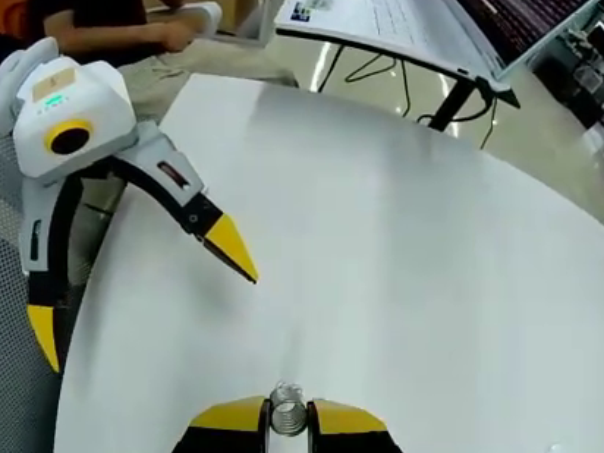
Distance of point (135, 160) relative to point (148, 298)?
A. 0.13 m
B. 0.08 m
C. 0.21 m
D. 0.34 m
A
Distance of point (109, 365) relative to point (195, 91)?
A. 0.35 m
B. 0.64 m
A
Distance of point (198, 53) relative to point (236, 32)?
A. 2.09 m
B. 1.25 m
B
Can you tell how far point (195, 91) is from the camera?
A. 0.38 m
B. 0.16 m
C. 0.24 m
A
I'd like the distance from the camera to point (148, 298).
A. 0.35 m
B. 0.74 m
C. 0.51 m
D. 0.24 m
D
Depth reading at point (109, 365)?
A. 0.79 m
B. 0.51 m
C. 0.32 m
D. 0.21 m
D
